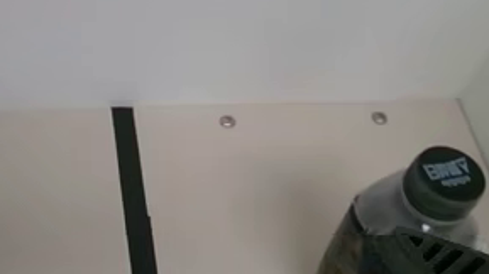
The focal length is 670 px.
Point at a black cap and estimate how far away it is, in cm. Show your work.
Location: (444, 181)
Edges: (417, 157), (470, 210)
Size in the image = √((470 - 417)² + (210 - 157)²) = 75 px
Actual size ≈ 3.8 cm
Distance = focal length × actual size / size in the image = 670 × 3.8 / 75 = 33.9 cm
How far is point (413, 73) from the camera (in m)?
0.586
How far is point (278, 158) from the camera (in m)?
0.559
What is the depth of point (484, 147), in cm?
58.8
